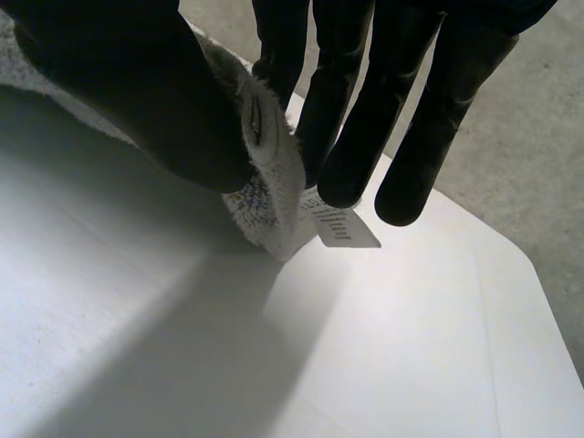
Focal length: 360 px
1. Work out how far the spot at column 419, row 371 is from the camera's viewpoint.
27.0 centimeters
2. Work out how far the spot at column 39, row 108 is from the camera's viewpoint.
28.3 centimeters
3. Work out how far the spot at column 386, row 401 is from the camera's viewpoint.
23.3 centimeters
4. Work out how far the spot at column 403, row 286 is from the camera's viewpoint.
35.0 centimeters
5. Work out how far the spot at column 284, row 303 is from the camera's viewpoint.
25.5 centimeters
